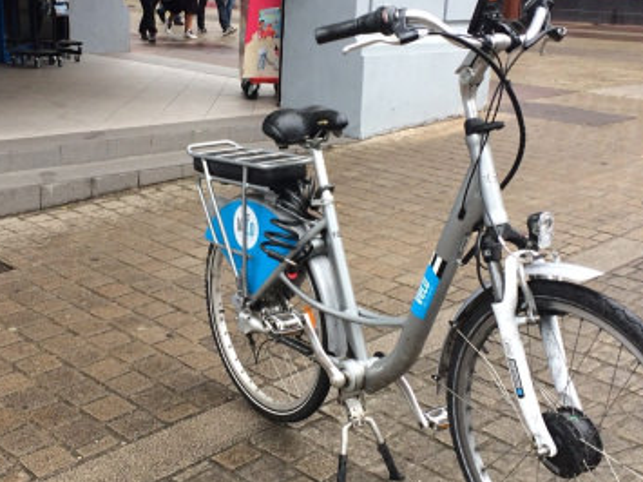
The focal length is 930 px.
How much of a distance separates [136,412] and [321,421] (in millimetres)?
728

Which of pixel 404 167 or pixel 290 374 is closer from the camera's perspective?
pixel 290 374

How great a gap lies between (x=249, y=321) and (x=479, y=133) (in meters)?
1.27

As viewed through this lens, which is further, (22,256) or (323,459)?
(22,256)

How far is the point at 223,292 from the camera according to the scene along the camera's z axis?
3.84 metres

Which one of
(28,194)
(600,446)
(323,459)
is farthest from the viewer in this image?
(28,194)

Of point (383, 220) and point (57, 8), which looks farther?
point (57, 8)

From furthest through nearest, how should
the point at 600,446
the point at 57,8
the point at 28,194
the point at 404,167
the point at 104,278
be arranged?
the point at 57,8 > the point at 404,167 > the point at 28,194 > the point at 104,278 > the point at 600,446

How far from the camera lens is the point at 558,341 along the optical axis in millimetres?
2532

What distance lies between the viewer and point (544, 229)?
249 centimetres

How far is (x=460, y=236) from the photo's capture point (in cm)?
274

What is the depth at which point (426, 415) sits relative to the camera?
294 centimetres

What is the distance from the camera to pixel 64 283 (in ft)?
16.2

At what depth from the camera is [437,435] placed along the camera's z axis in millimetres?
3588

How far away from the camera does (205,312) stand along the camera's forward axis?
466 centimetres

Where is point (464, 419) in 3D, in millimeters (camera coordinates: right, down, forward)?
(429, 537, 2825)

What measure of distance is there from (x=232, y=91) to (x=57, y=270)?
4.93m

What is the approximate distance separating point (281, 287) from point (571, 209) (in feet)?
12.7

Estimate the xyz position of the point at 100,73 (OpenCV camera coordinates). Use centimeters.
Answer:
(-246, -186, 1017)

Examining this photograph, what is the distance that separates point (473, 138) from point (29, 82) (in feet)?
25.0

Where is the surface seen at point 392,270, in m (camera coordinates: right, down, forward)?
(0.40, 0.17, 5.30)

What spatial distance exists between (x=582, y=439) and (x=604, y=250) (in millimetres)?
3534

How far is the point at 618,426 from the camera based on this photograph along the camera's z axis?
321 cm
